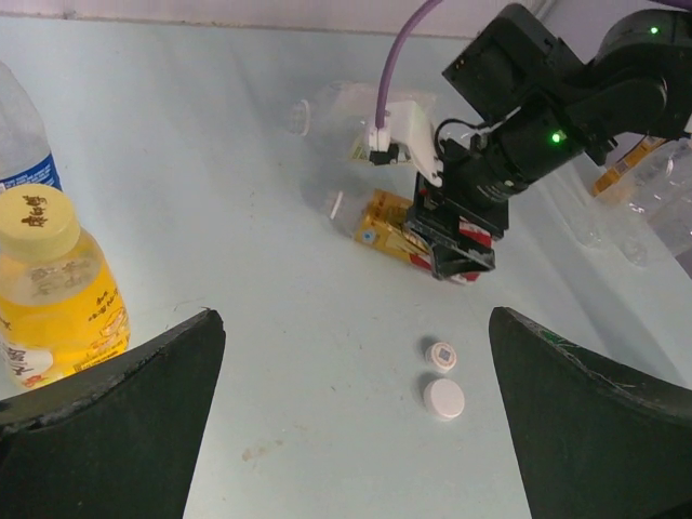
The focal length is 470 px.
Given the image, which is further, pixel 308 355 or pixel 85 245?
pixel 308 355

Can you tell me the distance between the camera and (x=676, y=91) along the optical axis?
0.923 ft

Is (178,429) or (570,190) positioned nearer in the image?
(178,429)

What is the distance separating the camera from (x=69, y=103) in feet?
1.621

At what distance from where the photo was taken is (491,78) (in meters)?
0.334

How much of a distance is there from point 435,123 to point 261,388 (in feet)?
1.551

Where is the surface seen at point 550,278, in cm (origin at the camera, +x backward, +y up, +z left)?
(-59.9, -2.5, -26.8)

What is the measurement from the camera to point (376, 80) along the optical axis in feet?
2.277

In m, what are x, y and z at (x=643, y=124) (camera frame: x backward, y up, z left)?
(-0.296, 0.088, -0.195)

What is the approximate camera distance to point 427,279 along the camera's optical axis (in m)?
0.529

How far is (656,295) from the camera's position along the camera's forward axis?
65.7cm

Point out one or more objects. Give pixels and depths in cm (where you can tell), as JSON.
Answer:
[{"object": "caps", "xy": [443, 399], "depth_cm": 44.5}, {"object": "clear bottle", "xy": [343, 112]}]

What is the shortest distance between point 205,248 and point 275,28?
1.314 feet

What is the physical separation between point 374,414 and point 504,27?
33.2 centimetres

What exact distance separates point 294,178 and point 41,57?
0.303 m

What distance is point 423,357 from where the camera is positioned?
18.66 inches

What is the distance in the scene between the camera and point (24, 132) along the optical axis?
0.908 feet

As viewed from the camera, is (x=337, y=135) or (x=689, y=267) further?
(x=689, y=267)
